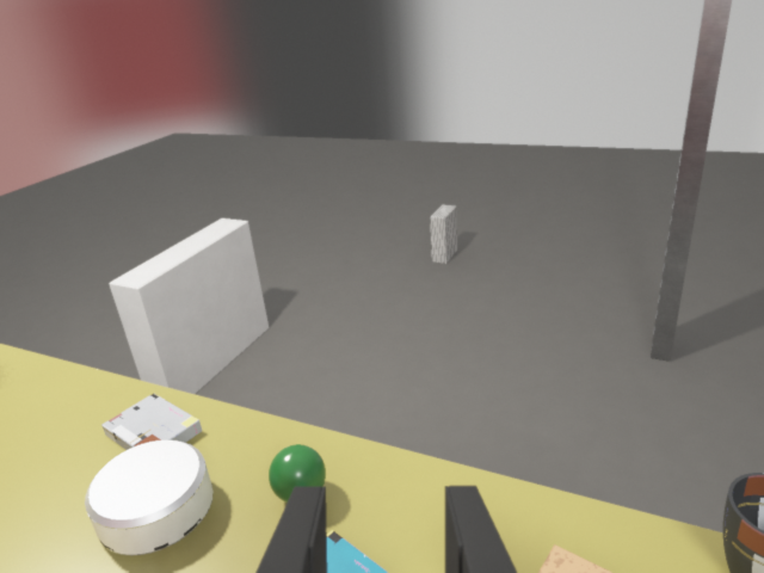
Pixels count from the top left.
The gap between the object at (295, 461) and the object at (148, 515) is 4.6 cm.
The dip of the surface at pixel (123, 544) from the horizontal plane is 90 degrees.
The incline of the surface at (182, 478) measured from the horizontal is 0 degrees.
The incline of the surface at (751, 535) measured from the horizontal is 90 degrees.
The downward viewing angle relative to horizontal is 28 degrees.
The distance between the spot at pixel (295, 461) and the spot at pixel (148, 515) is 10.4 cm.
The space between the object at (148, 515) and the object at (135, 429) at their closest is 0.8 cm.
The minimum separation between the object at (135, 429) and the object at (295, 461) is 10.6 cm.
